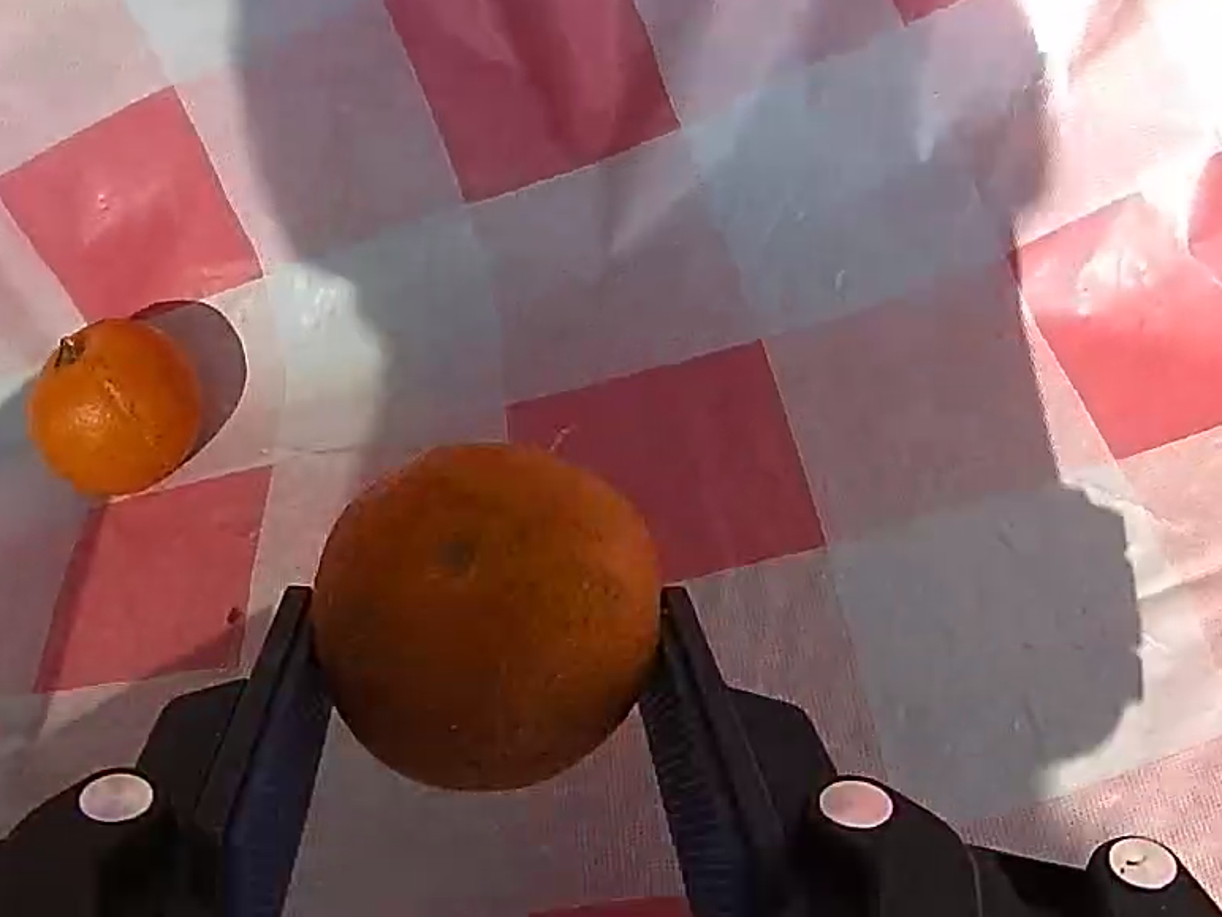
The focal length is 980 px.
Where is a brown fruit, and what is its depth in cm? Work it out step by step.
Pixel: (491, 586)
Edges: (312, 617), (657, 617)
Apparent size = 657 - 312 = 345 px
Actual size ≈ 3.8 cm
Depth = focal length × actual size / apparent size = 980 × 3.8 / 345 = 10.8 cm
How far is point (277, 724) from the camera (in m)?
0.091
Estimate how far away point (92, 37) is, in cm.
21.3
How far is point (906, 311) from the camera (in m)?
0.191
